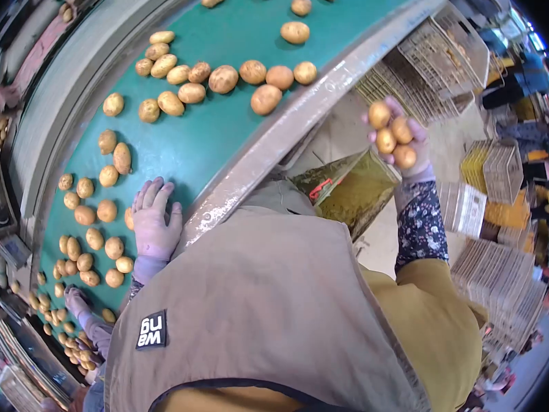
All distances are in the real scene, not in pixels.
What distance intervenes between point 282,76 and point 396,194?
0.964ft

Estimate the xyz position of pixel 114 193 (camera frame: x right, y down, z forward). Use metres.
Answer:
(-0.348, -0.029, 0.368)

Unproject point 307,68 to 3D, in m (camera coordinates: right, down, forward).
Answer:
(0.063, -0.247, 0.323)

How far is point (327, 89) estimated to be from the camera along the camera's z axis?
1.047ft

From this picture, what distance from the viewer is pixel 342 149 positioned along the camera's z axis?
4.251 ft

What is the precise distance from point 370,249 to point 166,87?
1379 millimetres

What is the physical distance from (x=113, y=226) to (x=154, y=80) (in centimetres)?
33.3

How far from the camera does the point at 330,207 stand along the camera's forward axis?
38.35 inches

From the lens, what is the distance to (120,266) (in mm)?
354

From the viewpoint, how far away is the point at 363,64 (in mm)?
315

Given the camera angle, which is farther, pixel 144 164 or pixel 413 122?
pixel 144 164

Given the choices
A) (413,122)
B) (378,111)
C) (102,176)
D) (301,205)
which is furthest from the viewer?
(301,205)

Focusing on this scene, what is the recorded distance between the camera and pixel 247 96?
36.1cm

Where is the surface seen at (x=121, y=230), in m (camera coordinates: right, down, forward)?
(-0.333, 0.052, 0.375)

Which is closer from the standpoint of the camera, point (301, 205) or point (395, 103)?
point (395, 103)

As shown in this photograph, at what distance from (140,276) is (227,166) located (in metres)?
0.244

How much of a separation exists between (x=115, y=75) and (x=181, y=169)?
1.010 ft

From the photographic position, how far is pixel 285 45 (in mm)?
340

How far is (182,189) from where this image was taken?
378 mm

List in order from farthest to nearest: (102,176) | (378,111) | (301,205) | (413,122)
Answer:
(301,205) > (102,176) > (378,111) > (413,122)

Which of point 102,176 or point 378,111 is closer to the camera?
point 378,111

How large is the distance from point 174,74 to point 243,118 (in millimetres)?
167

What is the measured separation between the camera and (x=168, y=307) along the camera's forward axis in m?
0.171
